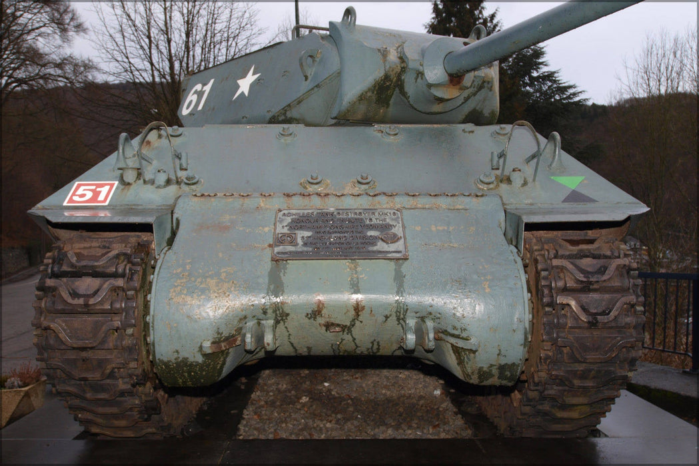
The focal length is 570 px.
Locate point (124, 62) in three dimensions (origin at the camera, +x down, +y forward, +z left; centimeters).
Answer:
(-465, 1568, 615)

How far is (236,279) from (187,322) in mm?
324

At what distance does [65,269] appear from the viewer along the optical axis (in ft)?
9.77

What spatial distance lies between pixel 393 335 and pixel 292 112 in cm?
245

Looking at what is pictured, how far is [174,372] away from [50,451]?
122 centimetres

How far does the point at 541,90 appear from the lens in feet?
63.5

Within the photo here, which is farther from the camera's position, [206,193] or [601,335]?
[206,193]

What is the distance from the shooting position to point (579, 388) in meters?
3.03

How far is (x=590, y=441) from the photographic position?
11.3 feet

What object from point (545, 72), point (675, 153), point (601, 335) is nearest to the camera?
point (601, 335)

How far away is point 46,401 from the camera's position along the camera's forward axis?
488 centimetres

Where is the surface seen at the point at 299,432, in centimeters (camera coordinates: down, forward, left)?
(143, 412, 36)

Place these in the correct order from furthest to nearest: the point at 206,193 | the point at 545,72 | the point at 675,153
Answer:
the point at 545,72, the point at 675,153, the point at 206,193

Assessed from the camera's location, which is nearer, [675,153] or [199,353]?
[199,353]

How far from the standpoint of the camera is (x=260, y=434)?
4.10 meters

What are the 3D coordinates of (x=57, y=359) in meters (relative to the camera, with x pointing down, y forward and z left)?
(0.65, 2.95, 1.50)

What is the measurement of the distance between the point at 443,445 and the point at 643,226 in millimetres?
12546

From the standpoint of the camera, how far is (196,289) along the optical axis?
2947 mm

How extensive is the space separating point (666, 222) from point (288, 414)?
40.3 ft

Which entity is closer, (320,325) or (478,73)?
(320,325)

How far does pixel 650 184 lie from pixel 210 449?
13588 millimetres

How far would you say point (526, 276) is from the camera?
3186 mm

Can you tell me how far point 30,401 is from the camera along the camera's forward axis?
4.86m
